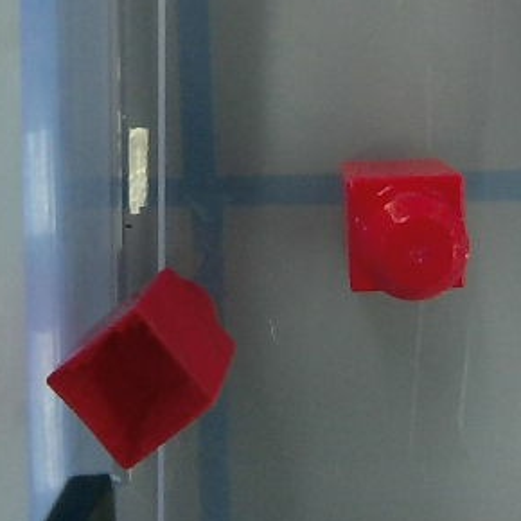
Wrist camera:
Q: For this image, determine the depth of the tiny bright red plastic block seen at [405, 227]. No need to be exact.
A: around 8 inches
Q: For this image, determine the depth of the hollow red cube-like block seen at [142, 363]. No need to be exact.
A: around 8 inches
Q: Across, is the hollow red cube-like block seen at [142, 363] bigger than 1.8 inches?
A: no
